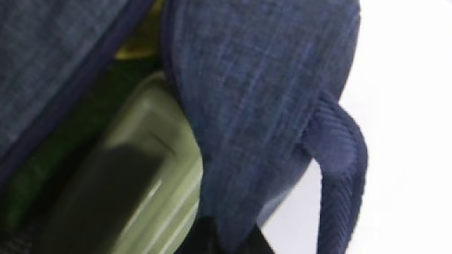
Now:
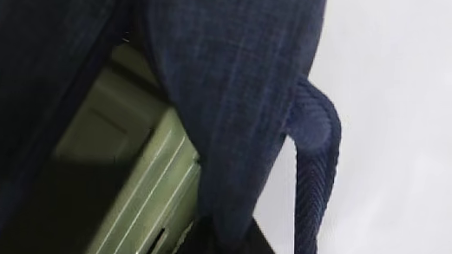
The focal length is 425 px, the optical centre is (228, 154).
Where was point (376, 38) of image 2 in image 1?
[403, 107]
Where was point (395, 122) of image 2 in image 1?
[426, 182]
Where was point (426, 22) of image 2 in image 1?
[449, 91]
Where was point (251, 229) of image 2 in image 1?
on the gripper
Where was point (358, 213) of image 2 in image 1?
out of view
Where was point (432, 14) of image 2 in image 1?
out of view
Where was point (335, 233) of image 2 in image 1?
out of view
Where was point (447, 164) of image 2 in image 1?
out of view
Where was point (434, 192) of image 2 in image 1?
out of view
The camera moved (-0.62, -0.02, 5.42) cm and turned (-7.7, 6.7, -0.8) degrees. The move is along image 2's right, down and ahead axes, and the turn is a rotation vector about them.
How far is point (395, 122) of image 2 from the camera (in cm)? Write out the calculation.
Same point in image 1: (426, 182)
Lens distortion: small
With the camera's turn undone = (426, 182) rotated by (7.7, -6.7, 0.8) degrees = (368, 127)
Parallax in x = 368 - 395 = -27 px
Pixels from centre = 368 - 228 = 140 px
Depth = (focal length * move right - pixels from centre * move ahead) / parallax = (425 * (-0.62) - 140 * 5.42) / (-27) = (-263.5 - 758.8) / (-27) = -1022.3 / (-27) = 37.9 cm
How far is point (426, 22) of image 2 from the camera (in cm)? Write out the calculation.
Same point in image 1: (449, 91)
Lens distortion: small
With the camera's turn undone = (449, 91) rotated by (7.7, -6.7, 0.8) degrees = (396, 39)
Parallax in x = 396 - 426 = -30 px
Pixels from centre = 396 - 228 = 168 px
Depth = (focal length * move right - pixels from centre * move ahead) / parallax = (425 * (-0.62) - 168 * 5.42) / (-30) = (-263.5 - 910.56) / (-30) = -1174.06 / (-30) = 39.1 cm
